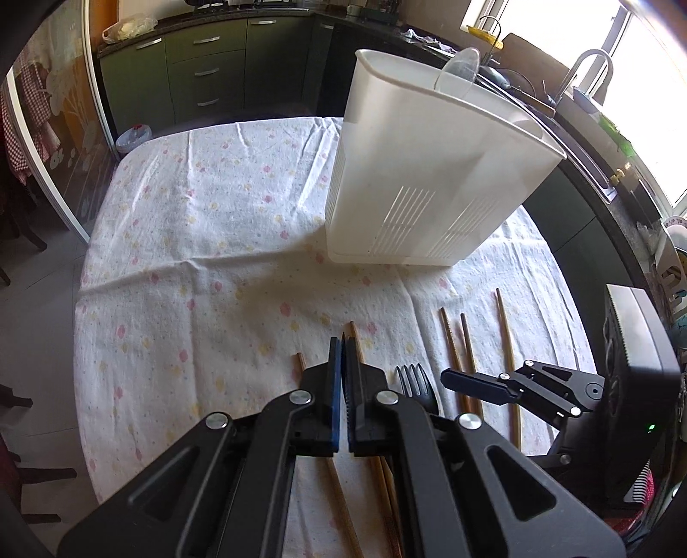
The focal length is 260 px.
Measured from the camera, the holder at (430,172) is 133 millimeters away.
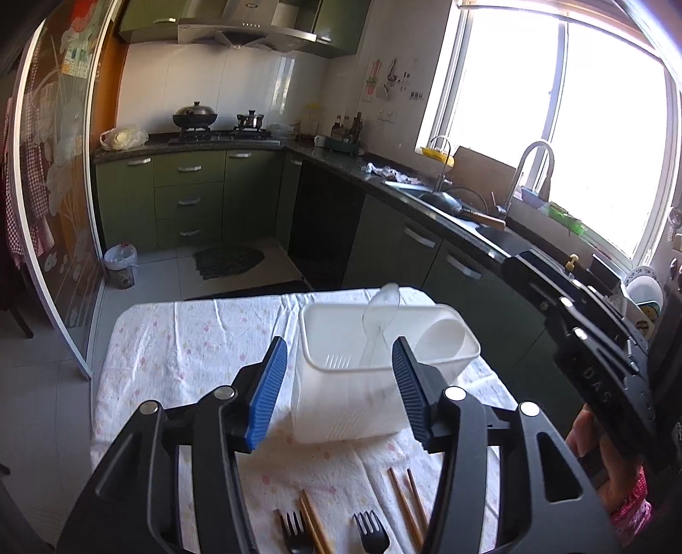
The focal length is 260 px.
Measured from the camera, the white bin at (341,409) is 191 millimeters away.
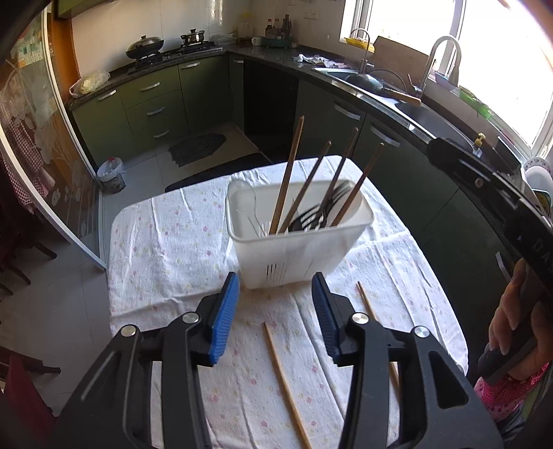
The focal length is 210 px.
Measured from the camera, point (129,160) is 1440 millimeters away.
